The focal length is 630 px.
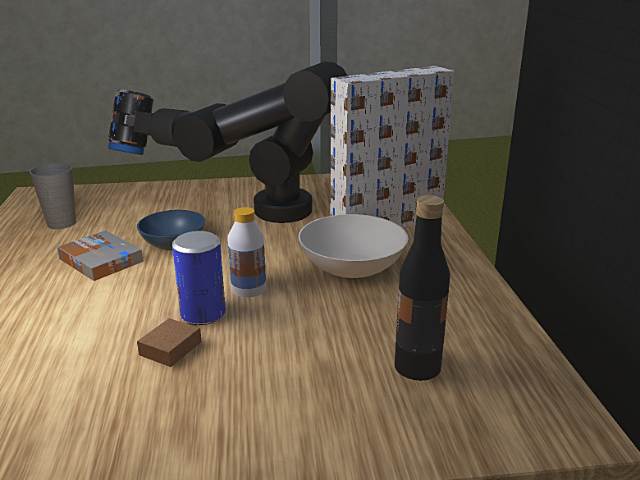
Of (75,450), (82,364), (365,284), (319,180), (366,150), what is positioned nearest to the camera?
(75,450)

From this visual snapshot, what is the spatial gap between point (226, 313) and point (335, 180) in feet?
1.107

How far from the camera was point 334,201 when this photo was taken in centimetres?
115.4

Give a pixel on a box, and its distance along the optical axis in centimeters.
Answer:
(389, 141), 111.2 centimeters

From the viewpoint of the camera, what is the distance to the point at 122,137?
132.9 cm

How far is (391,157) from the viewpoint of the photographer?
44.44 inches

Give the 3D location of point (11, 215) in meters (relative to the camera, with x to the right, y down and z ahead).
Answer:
(-0.618, -0.049, 1.270)

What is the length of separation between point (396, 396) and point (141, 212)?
0.732 meters

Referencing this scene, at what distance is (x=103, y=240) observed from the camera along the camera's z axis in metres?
1.108

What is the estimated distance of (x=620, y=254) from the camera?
109.2cm

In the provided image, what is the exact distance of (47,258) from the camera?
3.600 feet

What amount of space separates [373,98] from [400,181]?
0.173 meters

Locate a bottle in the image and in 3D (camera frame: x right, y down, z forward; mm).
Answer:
[246,255], at (-110, 23, 946)

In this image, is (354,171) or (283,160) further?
(283,160)

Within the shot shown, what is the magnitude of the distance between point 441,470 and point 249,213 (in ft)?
1.492

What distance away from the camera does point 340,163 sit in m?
1.106

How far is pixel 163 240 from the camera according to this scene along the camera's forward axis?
3.553ft

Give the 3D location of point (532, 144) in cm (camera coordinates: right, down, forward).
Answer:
(47.2, -21.4, 140.9)

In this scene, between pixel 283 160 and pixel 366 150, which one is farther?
pixel 283 160

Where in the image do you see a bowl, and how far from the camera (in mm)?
(353,244), 1116 mm
